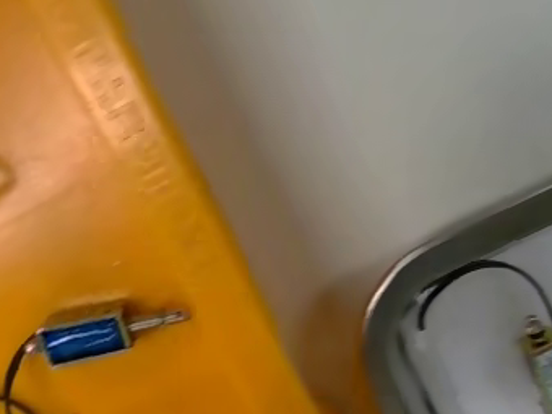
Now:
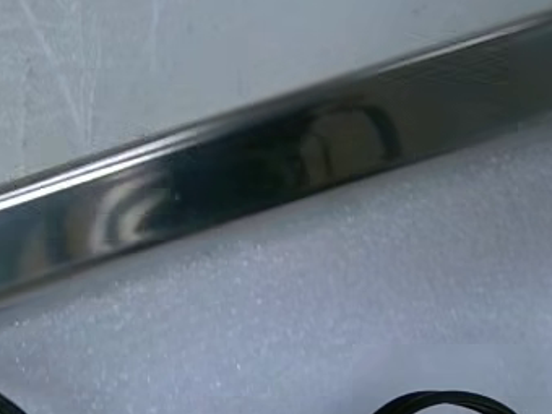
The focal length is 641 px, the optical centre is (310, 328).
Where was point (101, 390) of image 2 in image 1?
out of view
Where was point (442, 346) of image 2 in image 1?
out of view
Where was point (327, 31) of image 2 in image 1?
out of view
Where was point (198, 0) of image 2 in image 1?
out of view
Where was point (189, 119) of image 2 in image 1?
out of view
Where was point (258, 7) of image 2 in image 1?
out of view
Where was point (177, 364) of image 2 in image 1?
out of view
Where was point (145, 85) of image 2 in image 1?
out of view
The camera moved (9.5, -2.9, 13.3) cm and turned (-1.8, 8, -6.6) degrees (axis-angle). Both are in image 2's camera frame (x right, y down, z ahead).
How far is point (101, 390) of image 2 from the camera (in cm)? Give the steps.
Same point in image 1: out of view, so can't triangulate
Depth ≈ 11.2 cm
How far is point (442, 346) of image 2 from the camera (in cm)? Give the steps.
Same point in image 1: out of view, so can't triangulate
Depth ≈ 11.7 cm
